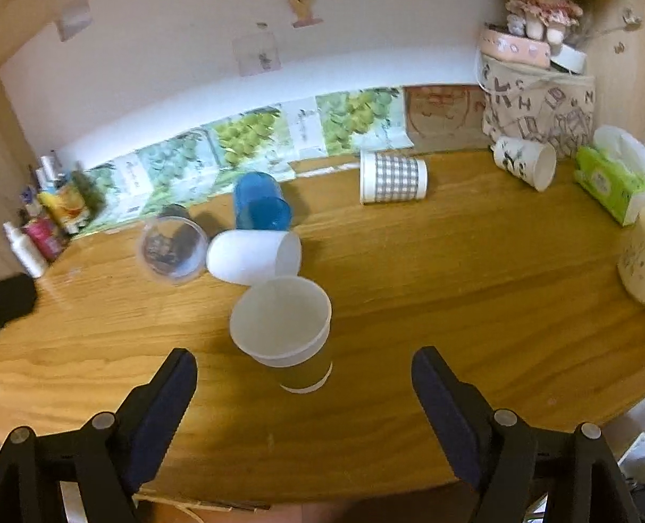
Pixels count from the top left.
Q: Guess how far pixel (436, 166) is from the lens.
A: 482mm or so.
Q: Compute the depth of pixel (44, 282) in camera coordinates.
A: 457mm from the camera.
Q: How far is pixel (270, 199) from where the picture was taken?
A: It's about 384mm away.
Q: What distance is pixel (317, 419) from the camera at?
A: Approximately 241mm.
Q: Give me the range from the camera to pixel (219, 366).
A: Maybe 290mm.
